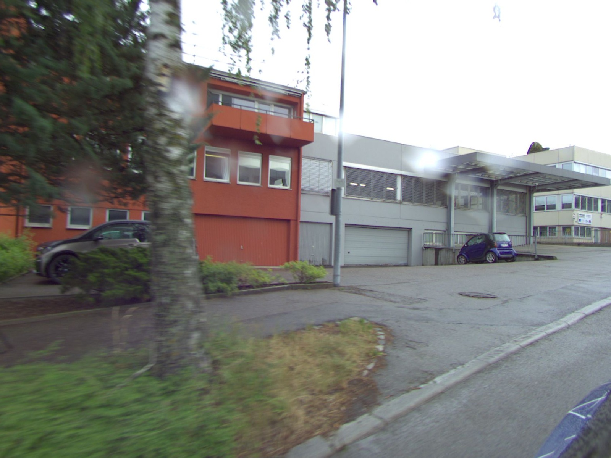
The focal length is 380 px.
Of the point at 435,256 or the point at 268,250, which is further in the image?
the point at 435,256

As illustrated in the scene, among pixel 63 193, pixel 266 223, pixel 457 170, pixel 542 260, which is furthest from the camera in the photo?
pixel 457 170

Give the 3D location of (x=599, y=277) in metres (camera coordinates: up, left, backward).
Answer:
(-1.34, -8.51, -11.73)

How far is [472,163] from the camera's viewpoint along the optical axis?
1008 inches

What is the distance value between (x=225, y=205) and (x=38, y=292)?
1225 cm

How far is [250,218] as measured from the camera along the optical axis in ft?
64.5

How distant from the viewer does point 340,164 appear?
917 inches

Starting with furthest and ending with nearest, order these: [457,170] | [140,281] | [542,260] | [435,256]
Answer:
1. [457,170]
2. [435,256]
3. [542,260]
4. [140,281]

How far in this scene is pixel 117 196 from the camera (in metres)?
6.14

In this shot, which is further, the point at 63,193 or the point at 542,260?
the point at 542,260

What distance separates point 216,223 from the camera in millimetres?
18743

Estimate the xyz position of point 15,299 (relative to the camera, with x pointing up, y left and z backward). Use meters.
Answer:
(-1.14, 4.85, -6.00)

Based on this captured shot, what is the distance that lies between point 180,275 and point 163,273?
0.27 m

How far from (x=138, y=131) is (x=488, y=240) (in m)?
17.9

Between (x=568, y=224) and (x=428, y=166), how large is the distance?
24.7 metres

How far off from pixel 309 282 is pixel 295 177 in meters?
12.6

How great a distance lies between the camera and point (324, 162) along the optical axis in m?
22.5

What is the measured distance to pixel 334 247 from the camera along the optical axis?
22.8 meters

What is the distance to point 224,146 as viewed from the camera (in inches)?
742

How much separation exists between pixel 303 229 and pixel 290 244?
1734 millimetres

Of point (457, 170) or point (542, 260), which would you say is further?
point (457, 170)

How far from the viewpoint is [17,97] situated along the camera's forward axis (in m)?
3.51

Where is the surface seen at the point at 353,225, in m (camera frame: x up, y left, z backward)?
(0.21, -2.91, -23.86)
